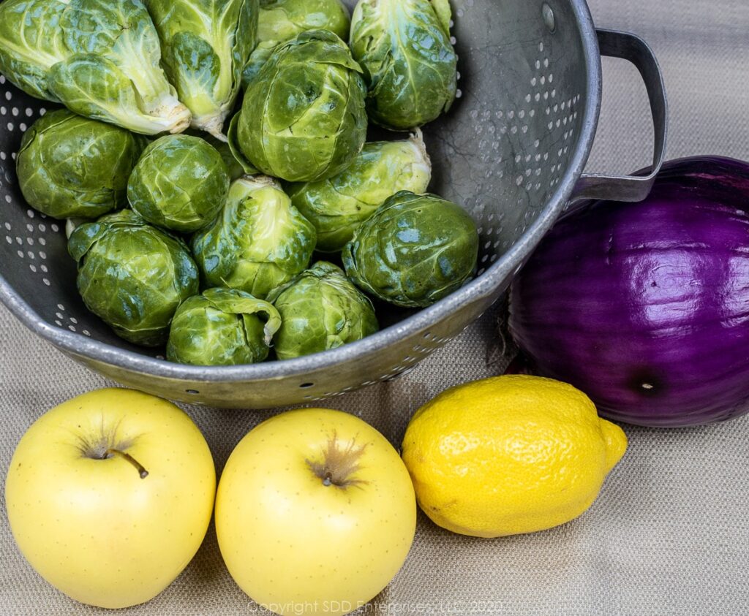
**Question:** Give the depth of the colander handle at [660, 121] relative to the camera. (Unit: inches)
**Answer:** 16.4 inches

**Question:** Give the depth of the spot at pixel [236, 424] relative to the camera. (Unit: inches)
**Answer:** 18.5 inches

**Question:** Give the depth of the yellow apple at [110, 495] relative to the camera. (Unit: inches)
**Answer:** 15.5 inches

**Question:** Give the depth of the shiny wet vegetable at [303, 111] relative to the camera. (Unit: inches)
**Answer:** 16.4 inches

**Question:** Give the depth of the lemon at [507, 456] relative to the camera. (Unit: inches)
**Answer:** 16.3 inches

